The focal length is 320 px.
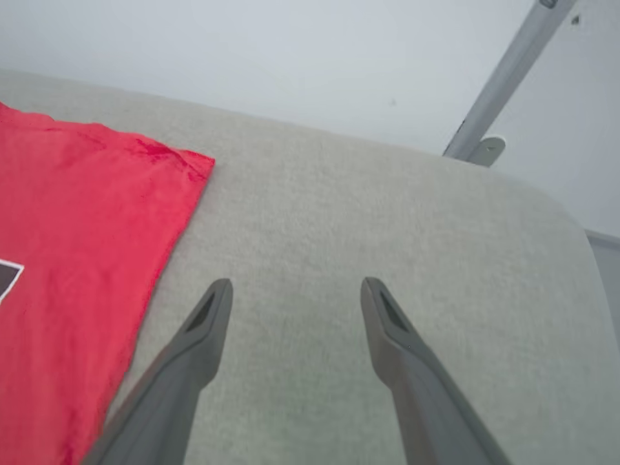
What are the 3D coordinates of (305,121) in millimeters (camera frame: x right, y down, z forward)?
(-7, -169, 483)

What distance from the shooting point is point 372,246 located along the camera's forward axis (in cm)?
27.4

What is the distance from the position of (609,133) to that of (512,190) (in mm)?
291

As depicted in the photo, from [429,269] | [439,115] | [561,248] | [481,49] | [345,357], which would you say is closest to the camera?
[345,357]

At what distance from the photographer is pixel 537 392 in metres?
0.239

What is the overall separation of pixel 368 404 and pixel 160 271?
175 millimetres

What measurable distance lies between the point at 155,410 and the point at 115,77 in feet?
1.744

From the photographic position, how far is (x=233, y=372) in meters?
0.209

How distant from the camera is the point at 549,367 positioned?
0.251m

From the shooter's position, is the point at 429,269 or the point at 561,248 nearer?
the point at 429,269

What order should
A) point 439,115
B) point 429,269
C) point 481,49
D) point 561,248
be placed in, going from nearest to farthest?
point 429,269 < point 561,248 < point 481,49 < point 439,115

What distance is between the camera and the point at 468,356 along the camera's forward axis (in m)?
0.241

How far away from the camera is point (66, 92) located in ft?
1.081

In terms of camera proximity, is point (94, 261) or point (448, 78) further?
point (448, 78)

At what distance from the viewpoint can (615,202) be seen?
61.4cm

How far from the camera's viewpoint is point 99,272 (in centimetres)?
22.6

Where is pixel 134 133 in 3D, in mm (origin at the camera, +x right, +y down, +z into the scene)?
(-174, -98, 302)

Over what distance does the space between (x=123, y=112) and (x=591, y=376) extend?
1.593ft

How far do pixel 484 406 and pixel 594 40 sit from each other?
0.442 m

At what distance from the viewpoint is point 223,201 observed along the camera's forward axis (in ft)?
0.903

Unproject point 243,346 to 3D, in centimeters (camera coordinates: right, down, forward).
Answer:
(-4.6, 7.9, 21.7)

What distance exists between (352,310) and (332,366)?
4.3 cm
